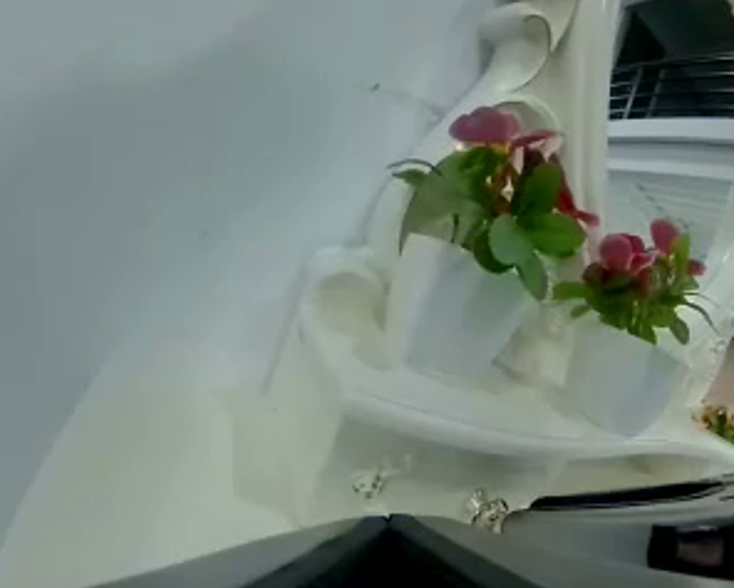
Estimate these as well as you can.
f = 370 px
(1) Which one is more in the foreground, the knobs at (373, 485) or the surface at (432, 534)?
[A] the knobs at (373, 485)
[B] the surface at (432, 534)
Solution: [B] the surface at (432, 534)
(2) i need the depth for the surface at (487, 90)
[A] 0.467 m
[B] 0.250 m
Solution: [B] 0.250 m
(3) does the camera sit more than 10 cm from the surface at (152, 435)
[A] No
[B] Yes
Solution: [B] Yes
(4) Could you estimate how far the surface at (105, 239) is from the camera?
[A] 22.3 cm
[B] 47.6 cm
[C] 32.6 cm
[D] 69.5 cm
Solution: [A] 22.3 cm
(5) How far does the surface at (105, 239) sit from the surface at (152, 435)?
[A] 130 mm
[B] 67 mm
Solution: [A] 130 mm
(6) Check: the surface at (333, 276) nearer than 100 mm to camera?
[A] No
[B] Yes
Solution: [A] No
